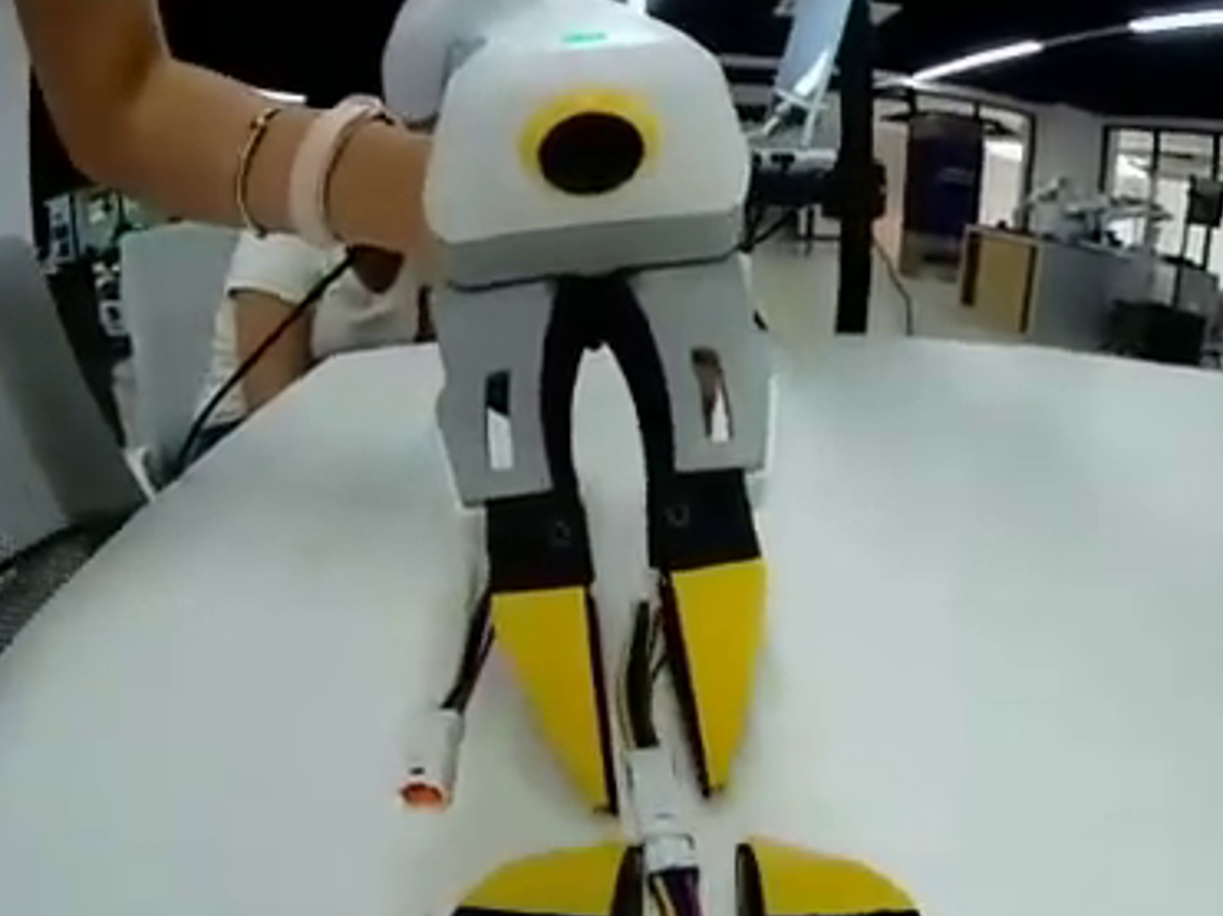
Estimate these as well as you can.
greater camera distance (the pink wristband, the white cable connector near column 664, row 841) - the pink wristband
